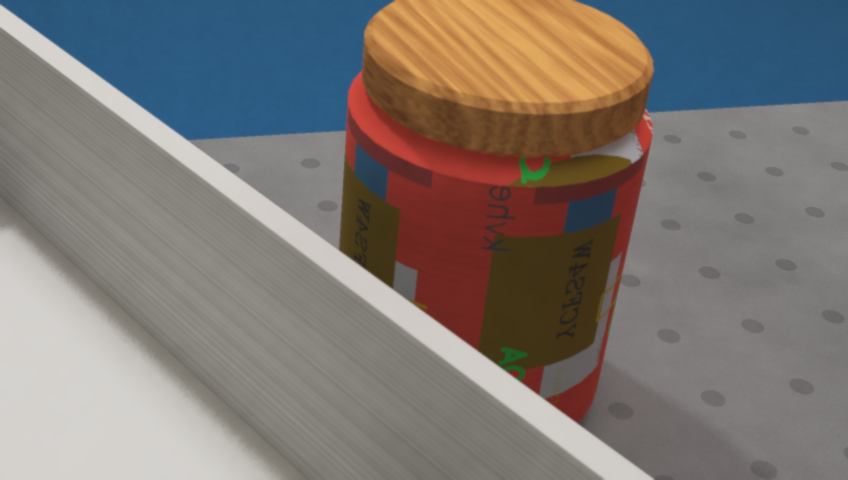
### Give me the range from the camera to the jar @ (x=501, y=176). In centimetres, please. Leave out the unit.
29

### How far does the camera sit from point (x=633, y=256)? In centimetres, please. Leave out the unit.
44

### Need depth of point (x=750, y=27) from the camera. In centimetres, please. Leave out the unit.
252

